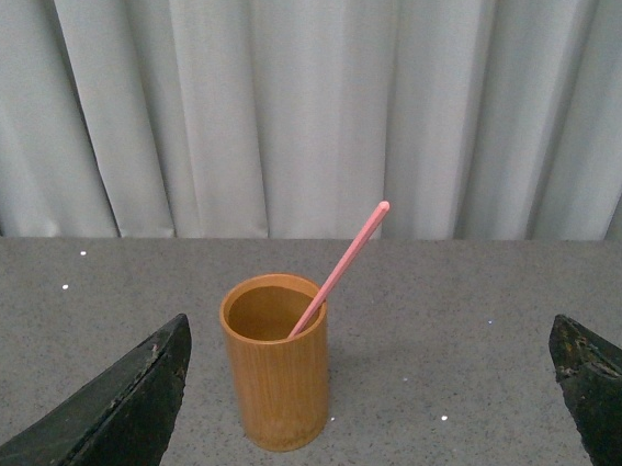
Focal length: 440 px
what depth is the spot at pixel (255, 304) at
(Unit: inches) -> Roughly 14in.
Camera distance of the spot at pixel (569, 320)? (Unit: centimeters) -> Depth: 9cm.
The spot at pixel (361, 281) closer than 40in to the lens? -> Yep
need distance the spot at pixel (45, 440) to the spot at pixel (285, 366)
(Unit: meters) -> Around 0.26m.
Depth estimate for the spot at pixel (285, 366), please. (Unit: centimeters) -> Depth: 32cm.
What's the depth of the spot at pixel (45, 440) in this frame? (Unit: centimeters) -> It's about 6cm away.
